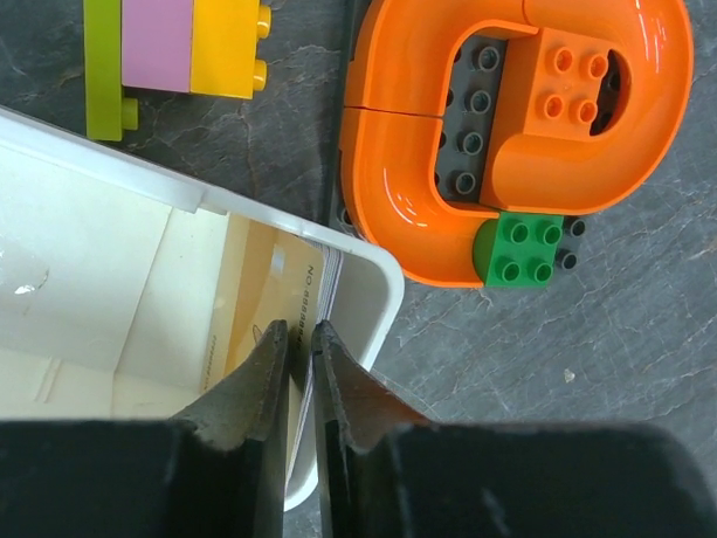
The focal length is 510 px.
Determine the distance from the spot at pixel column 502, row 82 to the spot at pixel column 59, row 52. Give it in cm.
Roughly 16.1 centimeters in a straight line.
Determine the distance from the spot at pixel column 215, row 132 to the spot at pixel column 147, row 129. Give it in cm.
Roughly 2.4 centimeters in a straight line.
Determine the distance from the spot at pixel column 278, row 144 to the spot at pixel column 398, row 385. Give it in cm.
Roughly 12.9 centimeters in a straight line.
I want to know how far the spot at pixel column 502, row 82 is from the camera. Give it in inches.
Roughly 8.0 inches from the viewpoint.
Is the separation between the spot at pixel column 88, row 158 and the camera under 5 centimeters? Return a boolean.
False
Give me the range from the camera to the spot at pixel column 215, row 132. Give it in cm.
Around 18.3 centimeters.
